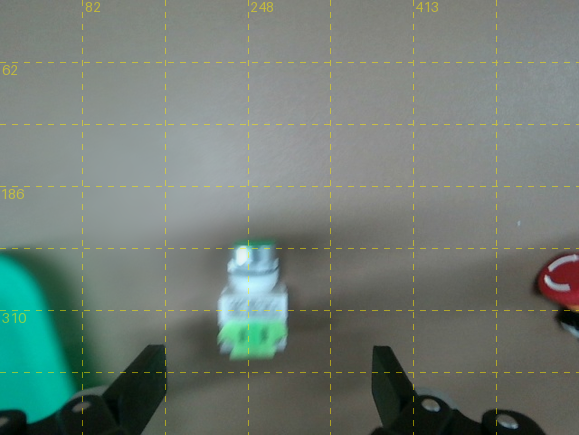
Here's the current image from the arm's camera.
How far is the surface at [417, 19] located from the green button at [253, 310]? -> 7.4in
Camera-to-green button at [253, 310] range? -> 7.2in
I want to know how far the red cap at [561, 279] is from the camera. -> 8.3in
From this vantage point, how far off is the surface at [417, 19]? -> 7.9in
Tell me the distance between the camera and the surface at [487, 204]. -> 8.5in
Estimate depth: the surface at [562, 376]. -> 9.2in
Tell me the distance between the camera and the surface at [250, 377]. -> 8.4in
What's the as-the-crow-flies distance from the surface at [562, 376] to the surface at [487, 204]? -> 5.1in
